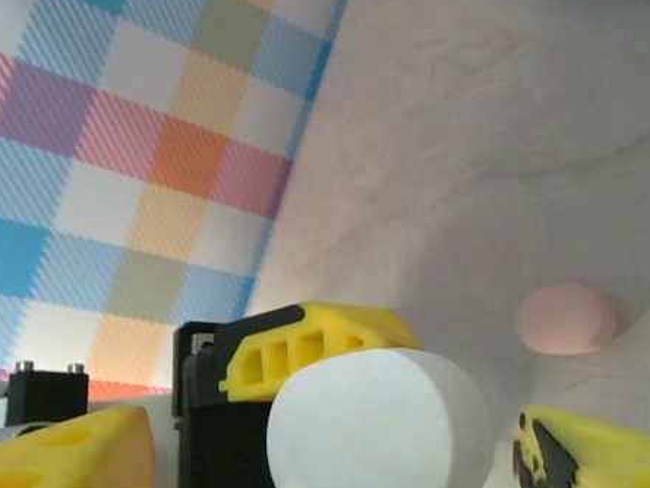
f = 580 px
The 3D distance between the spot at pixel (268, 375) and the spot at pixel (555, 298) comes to 24.6 cm.
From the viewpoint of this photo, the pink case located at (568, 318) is 34.7 cm away.
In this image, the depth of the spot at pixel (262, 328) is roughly 17.9 cm.
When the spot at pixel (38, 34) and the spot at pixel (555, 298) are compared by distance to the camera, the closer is the spot at pixel (555, 298).
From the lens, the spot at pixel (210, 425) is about 19.7 cm away.
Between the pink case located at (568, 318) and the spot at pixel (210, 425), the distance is 23.9 cm.
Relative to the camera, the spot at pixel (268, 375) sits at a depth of 17.3 cm.
